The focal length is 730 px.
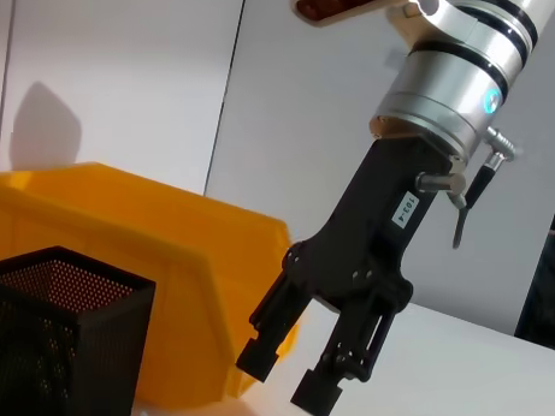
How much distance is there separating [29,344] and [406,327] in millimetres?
480

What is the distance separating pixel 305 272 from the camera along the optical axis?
40.6 centimetres

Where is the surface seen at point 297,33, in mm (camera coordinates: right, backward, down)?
(23, -865, -204)

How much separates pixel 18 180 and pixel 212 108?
1.246ft

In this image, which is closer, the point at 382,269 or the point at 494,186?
the point at 382,269

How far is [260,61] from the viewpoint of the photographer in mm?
884

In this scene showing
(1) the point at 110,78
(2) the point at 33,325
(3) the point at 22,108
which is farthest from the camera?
(1) the point at 110,78

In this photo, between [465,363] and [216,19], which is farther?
[216,19]

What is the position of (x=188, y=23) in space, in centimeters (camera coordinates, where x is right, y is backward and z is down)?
(-9.2, -76.2, -19.1)

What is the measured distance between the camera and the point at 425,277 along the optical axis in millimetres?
868

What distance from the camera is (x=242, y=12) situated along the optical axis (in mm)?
880

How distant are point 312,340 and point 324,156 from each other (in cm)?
28.0

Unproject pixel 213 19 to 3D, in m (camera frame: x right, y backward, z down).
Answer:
(-0.071, -0.815, -0.208)

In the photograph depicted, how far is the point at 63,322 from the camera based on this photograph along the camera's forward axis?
349mm

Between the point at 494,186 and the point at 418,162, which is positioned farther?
the point at 494,186

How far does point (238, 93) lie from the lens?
2.949 ft

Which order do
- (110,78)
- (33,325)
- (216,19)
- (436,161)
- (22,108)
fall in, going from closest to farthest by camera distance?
(33,325) → (436,161) → (22,108) → (110,78) → (216,19)

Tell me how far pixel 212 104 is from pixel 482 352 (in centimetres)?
41.1

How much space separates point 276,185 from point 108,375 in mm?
538

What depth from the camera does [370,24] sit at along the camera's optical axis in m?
0.84

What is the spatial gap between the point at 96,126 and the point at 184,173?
0.21m

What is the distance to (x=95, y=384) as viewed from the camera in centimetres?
37.5

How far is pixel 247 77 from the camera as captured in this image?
89.2 cm
